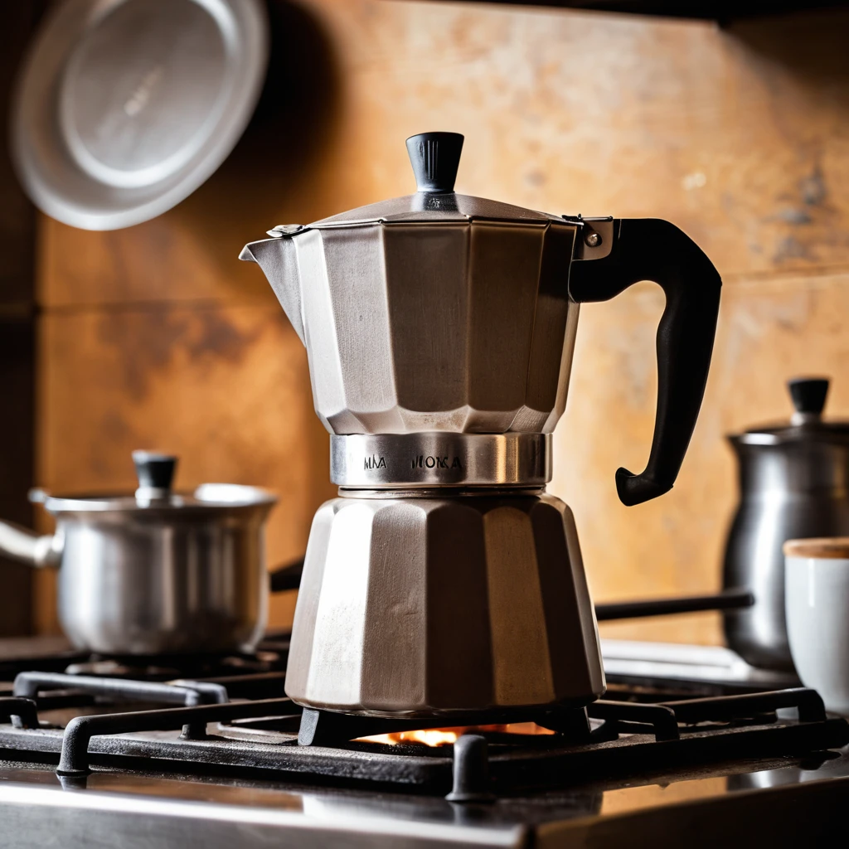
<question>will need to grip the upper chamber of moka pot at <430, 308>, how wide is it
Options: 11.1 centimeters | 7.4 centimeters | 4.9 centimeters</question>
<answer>11.1 centimeters</answer>
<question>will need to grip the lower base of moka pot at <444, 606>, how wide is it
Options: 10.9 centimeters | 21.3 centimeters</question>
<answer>10.9 centimeters</answer>
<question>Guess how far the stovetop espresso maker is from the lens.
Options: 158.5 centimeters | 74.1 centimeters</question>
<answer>74.1 centimeters</answer>
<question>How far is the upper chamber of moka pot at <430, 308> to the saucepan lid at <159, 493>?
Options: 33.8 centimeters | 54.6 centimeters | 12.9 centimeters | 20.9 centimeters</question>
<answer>33.8 centimeters</answer>
